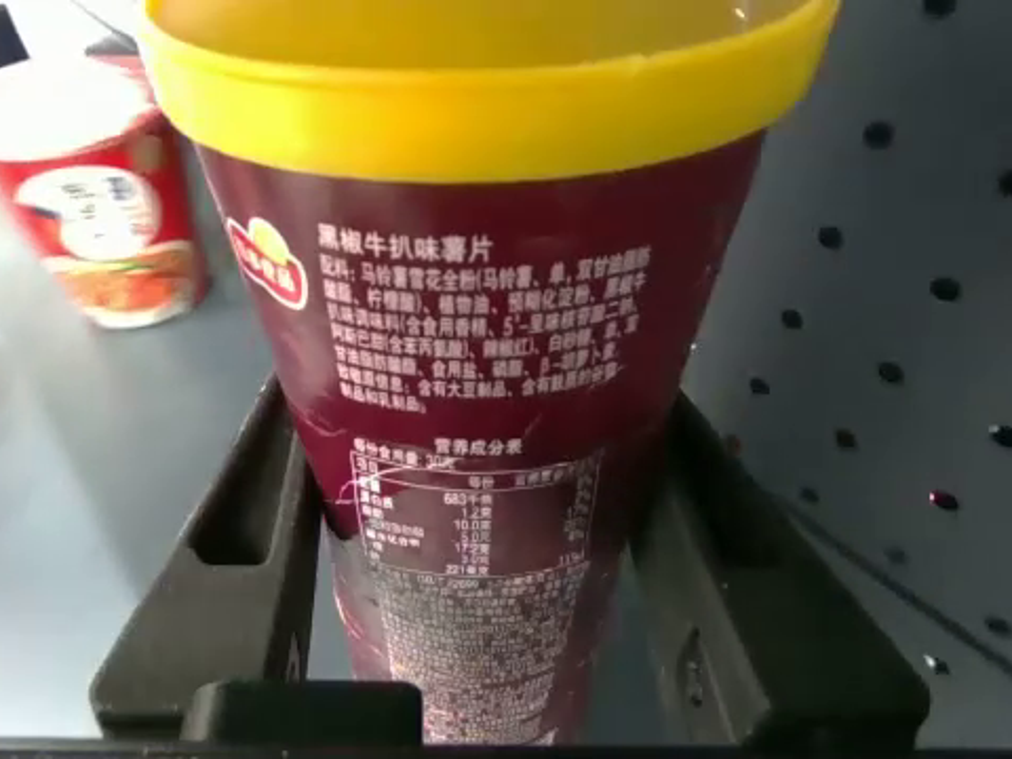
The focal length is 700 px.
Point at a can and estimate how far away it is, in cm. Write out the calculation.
Location: (79, 146)
Edge pixels: (21, 225), (179, 146)
Size in pixels = √((179 − 21)² + (225 − 146)²) = 177 px
Actual size ≈ 8.0 cm
Depth = focal length × actual size ÷ size in pixels = 700 × 8.0 ÷ 177 = 31.6 cm
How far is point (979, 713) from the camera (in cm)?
21.6
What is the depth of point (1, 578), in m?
0.30
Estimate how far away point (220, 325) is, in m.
0.38
